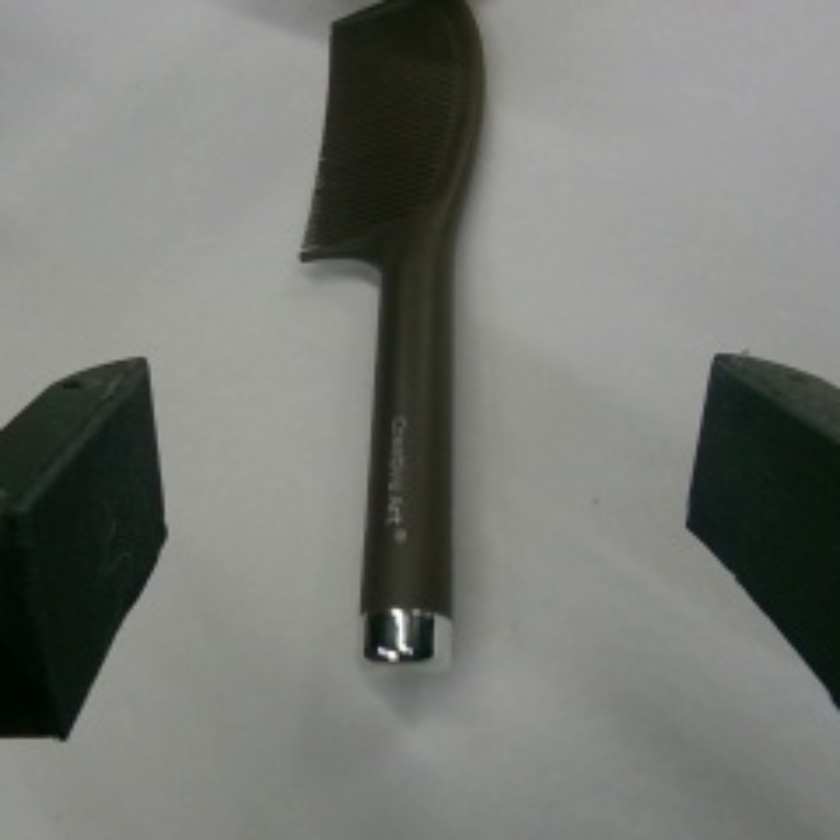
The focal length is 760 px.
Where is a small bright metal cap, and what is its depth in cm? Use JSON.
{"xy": [407, 635], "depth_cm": 14.5}
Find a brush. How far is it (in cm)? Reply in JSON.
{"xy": [407, 47], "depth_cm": 23.8}
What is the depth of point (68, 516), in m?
0.08
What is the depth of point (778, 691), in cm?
13.6
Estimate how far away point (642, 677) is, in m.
0.14
